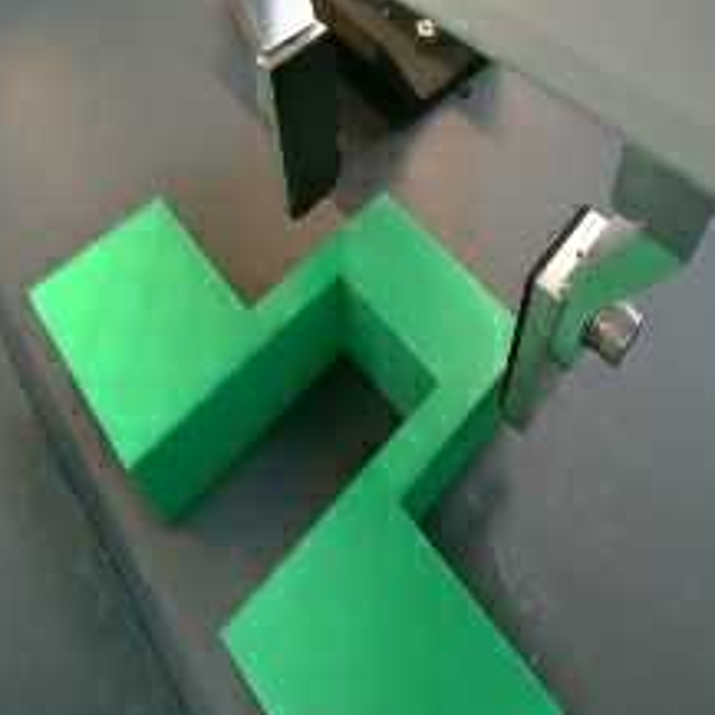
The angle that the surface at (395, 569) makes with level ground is 0°.
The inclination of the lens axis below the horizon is 54°.
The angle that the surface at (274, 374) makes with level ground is 90°.
